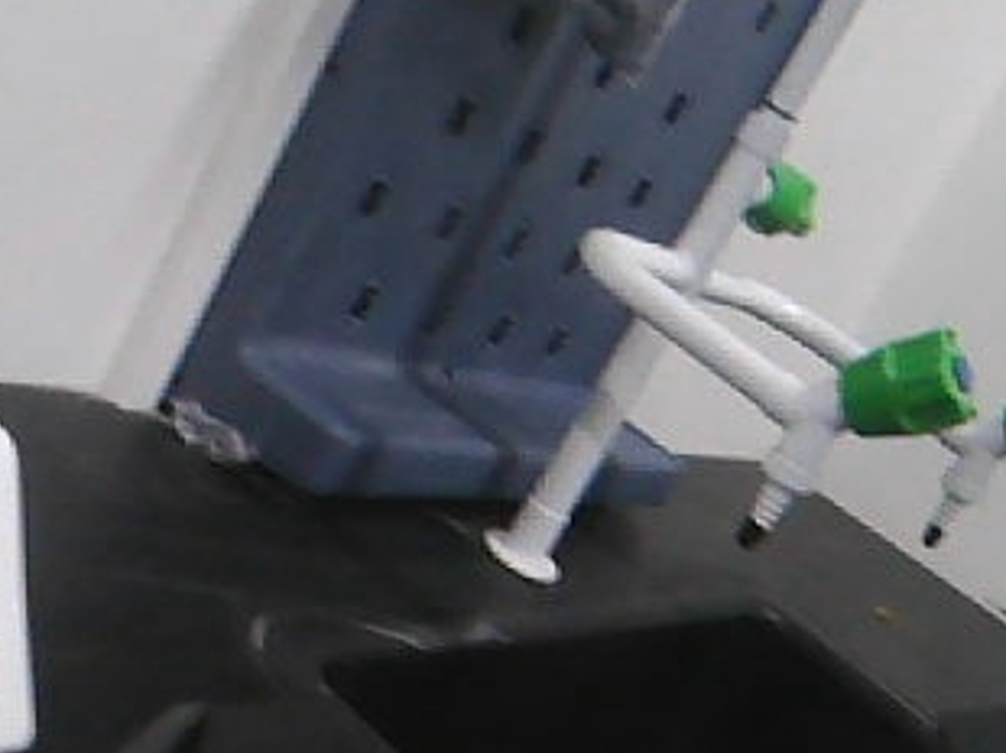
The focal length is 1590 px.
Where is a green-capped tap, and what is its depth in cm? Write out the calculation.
Pixel: (913, 387)
Endpoints: (840, 404), (972, 371)
Size in the image = sqrt((972 - 840)**2 + (404 - 371)**2) = 136 px
True size ~ 5.7 cm
Distance = focal length * true size / size in the image = 1590 * 5.7 / 136 = 66.6 cm
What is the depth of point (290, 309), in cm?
81.7
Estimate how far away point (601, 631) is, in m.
0.865
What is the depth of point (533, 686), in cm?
82.8
